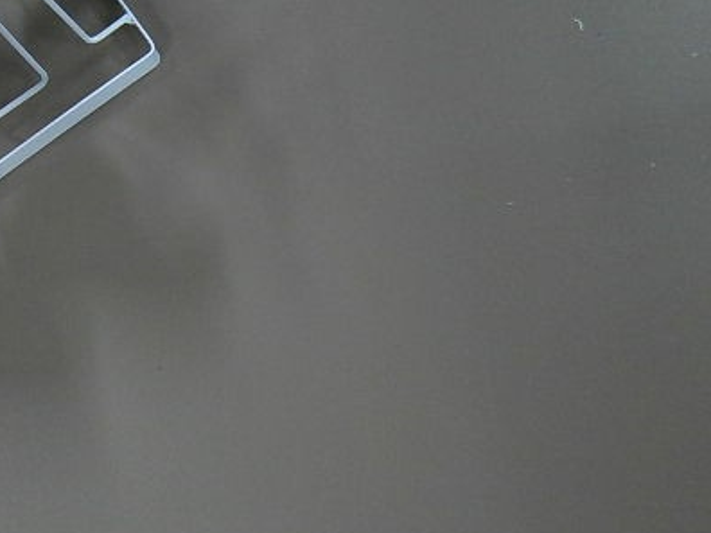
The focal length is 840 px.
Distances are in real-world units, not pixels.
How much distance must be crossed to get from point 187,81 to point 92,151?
6.4 cm

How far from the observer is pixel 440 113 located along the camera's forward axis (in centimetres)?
44.6

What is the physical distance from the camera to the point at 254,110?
446mm

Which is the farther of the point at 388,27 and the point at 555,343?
the point at 388,27

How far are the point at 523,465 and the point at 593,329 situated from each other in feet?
0.248

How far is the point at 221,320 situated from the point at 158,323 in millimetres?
33

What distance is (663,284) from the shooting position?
0.428m

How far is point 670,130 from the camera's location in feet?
1.456

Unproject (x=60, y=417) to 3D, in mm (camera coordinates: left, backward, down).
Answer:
(150, -413, 77)

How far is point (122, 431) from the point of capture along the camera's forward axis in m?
0.412

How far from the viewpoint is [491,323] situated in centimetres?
42.3

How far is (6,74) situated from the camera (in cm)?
44.8

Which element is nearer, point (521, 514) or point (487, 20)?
point (521, 514)

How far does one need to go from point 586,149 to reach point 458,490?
0.606 feet

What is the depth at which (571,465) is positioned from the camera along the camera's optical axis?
0.410m

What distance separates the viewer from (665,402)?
41.6cm

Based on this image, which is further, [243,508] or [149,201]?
[149,201]

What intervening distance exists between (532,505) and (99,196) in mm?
270

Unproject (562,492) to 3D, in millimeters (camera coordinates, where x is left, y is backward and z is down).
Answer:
(-99, -407, 109)

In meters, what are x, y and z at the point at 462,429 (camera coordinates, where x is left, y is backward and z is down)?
(-0.052, -0.413, 0.080)

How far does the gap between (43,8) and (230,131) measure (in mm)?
130
